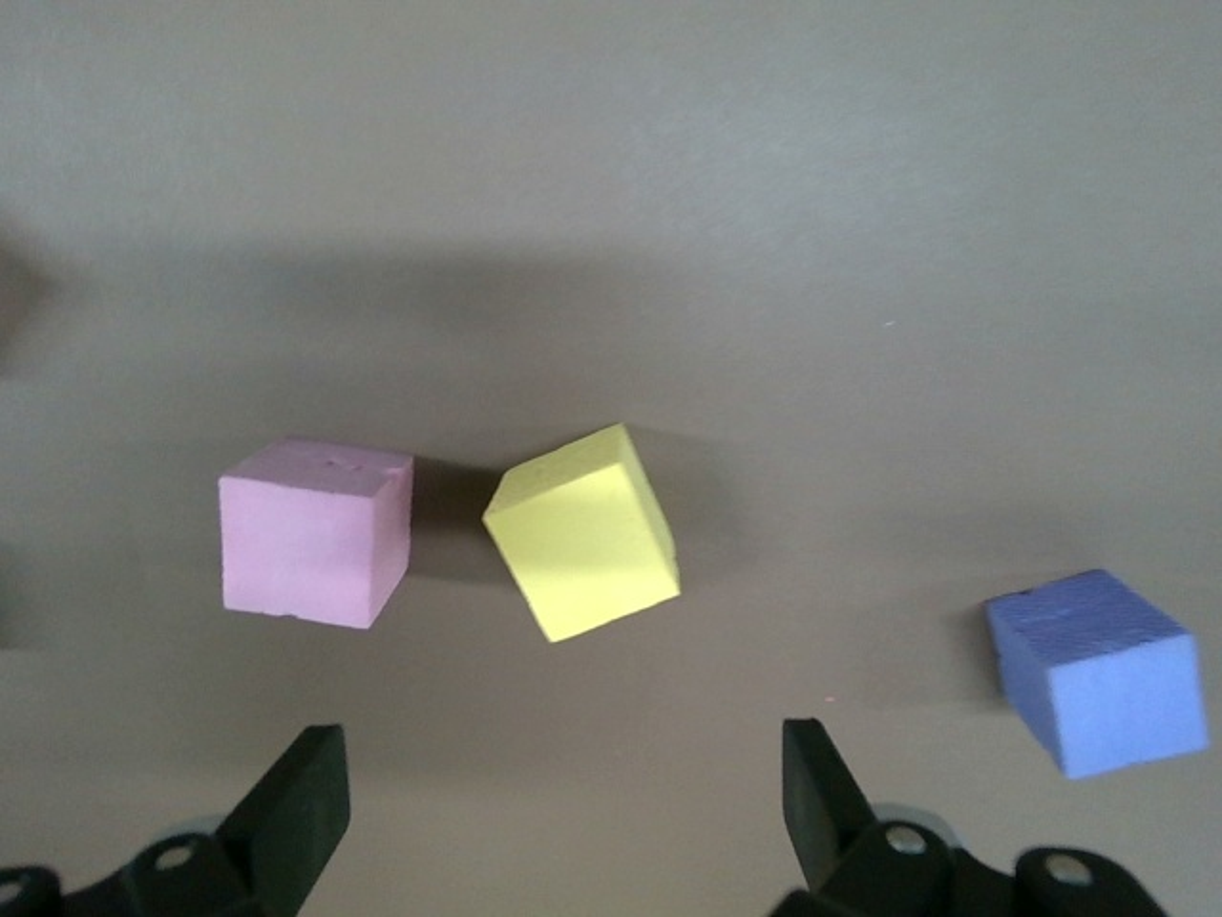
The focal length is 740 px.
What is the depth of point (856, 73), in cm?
28.7
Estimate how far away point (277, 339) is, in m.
0.327
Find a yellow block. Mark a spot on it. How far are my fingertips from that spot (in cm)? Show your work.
Where the fingertips would meet: pixel (566, 730), depth ≈ 16.4 cm
Yellow block: pixel (583, 533), depth ≈ 29.2 cm
Forward = object depth - fingertip depth = 29.2 - 16.4 = 12.8 cm
Right of the fingertips ≈ -0.2 cm
Down from the fingertips ≈ -3.1 cm
Distance = sqrt(forward^2 + right^2 + down^2) = sqrt(12.8^2 + (-0.2)^2 + (-3.1)^2) = 13.2 cm
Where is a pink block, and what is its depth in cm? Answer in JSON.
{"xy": [314, 533], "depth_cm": 29.4}
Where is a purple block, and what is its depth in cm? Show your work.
Position in the image: (1102, 671)
Edges: (1077, 576), (1124, 767)
Size in the image = sqrt((1124 - 1077)^2 + (767 - 576)^2) = 197 px
Physical size ≈ 8.3 cm
Distance from the camera = focal length * physical size / size in the image = 740 * 8.3 / 197 = 31.2 cm
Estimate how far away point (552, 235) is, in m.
0.310
